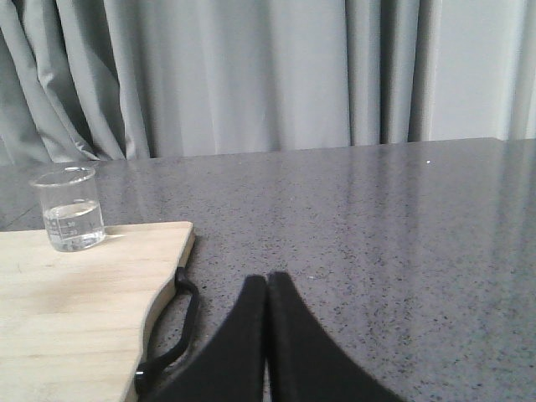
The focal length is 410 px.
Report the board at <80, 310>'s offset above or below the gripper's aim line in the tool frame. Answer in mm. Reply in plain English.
It's 94 mm down in the gripper's frame.
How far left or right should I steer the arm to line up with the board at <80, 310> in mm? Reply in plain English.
Should be 122 mm left.
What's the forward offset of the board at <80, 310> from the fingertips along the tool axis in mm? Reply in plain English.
Around 126 mm forward.
